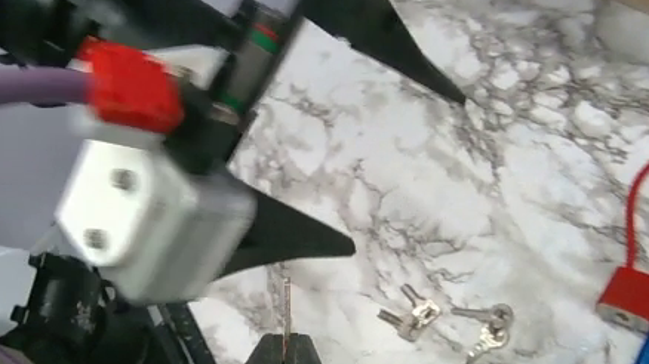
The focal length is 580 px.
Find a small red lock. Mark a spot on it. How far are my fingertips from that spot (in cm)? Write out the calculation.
Where the fingertips would meet: at (288, 348), depth ~ 14.9 cm
Small red lock: at (631, 301), depth ~ 35.6 cm
Ahead = object depth - fingertip depth = 35.6 - 14.9 = 20.7 cm
Right of the fingertips ~ 20.3 cm
Down from the fingertips ~ -0.1 cm
Total distance = sqrt(ahead**2 + right**2 + down**2) = sqrt(20.7**2 + 20.3**2 + (-0.1)**2) = 29.0 cm
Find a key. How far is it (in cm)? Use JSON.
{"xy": [491, 338], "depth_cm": 41.1}
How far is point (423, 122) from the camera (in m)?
0.534
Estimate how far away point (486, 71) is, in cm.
52.3
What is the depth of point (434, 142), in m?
0.516
